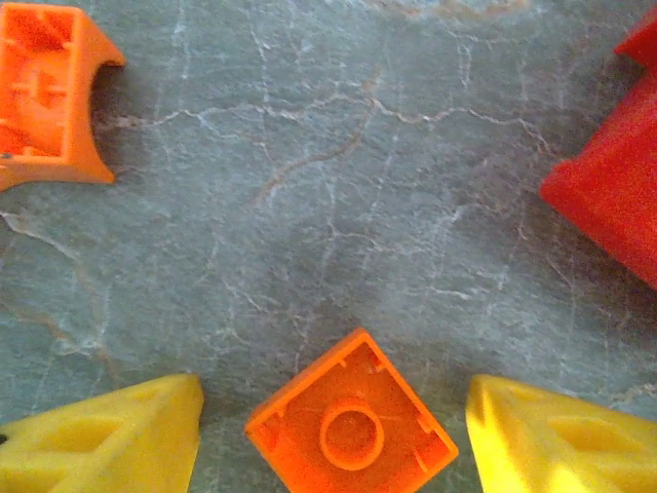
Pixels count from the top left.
Horizontally in the image, which side of the red containers at pixel [616, 195] is the gripper on?
Options: right | left
-> left
Which horizontal direction does the orange square block at pixel [352, 426] take toward the orange arch at pixel [46, 92] in this image, right or left?
Options: right | left
-> left
Down or up: in the picture, where is the red containers at pixel [616, 195] compared with the orange square block at pixel [352, 426]?
Options: down | up
-> up
